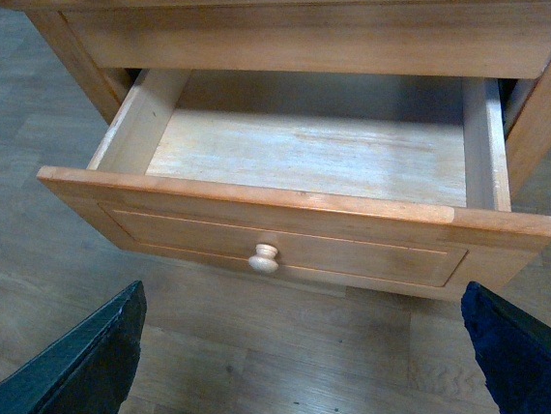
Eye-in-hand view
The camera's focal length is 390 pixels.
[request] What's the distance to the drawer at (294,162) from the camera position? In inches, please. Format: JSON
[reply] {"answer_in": 15.7}
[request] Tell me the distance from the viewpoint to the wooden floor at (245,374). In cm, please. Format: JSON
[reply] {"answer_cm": 57.9}
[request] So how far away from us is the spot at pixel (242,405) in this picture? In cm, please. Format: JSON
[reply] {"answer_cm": 55.7}
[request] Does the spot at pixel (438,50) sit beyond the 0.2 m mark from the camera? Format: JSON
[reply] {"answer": true}
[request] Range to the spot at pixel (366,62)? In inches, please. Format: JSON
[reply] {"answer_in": 11.6}
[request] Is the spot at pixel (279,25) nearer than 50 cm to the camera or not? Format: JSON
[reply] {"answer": true}
